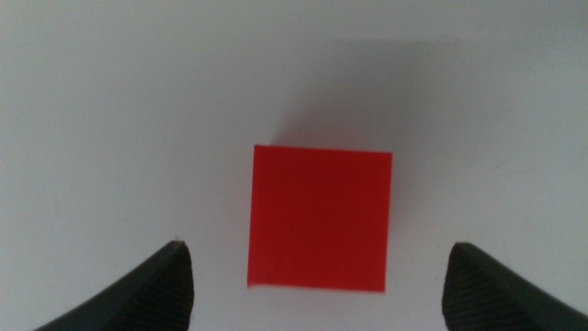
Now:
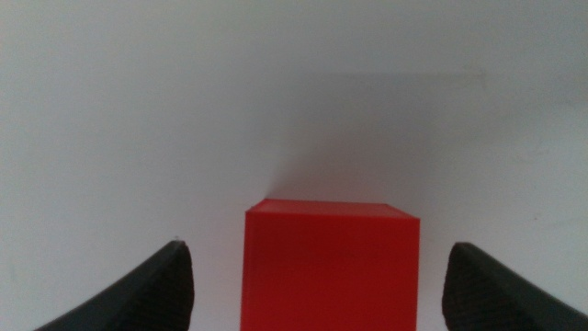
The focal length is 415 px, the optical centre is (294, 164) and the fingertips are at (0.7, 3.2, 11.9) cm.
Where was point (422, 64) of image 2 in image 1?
[404, 33]
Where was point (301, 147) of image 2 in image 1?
[300, 103]
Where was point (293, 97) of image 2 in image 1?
[294, 60]
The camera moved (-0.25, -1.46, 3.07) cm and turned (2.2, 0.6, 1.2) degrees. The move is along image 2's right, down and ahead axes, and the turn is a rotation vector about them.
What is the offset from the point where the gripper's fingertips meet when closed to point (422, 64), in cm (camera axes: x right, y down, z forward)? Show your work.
In image 1: (404, 33)
Lens distortion: small
Without the rotation = (404, 33) rotated by (-2.2, -0.6, -1.2) degrees = (396, 48)
Shift in x = 396 - 422 = -26 px
Pixels from centre = 396 - 294 = 102 px
Depth = (focal length * move right - pixels from centre * move ahead) / shift = (415 * (-0.25) - 102 * 3.07) / (-26) = (-103.75 - 313.14) / (-26) = -416.89 / (-26) = 16.0 cm
Right of the camera = (x - centre x) * depth / focal length = (422 - 294) * 16.0 / 415 = 4.9 cm
Down from the camera = (y - centre y) * depth / focal length = (64 - 164) * 16.0 / 415 = -3.9 cm
Offset = (right, down, depth) - fingertips = (4.9, -3.9, 16.0) - (0.7, 3.2, 11.9) = (4.2, -7.1, 4.1) cm
Between the fingers? no
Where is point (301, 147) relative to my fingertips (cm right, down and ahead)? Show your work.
In image 1: (300, 103)
Lens distortion: small
Without the rotation = (300, 103) rotated by (-2.2, -0.6, -1.2) degrees = (295, 119)
Shift in y = 119 - 147 = -28 px
Pixels from centre = 119 - 164 = -45 px
Depth = (focal length * move down - pixels from centre * move ahead) / shift = (415 * (-1.46) - (-45) * 3.07) / (-28) = (-605.9 - (-138.15)) / (-28) = -467.75 / (-28) = 16.7 cm
Right of the camera = (x - centre x) * depth / focal length = (301 - 294) * 16.7 / 415 = 0.3 cm
Down from the camera = (y - centre y) * depth / focal length = (147 - 164) * 16.7 / 415 = -0.7 cm
Offset = (right, down, depth) - fingertips = (0.3, -0.7, 16.7) - (0.7, 3.2, 11.9) = (-0.4, -3.9, 4.8) cm
Between the fingers? no
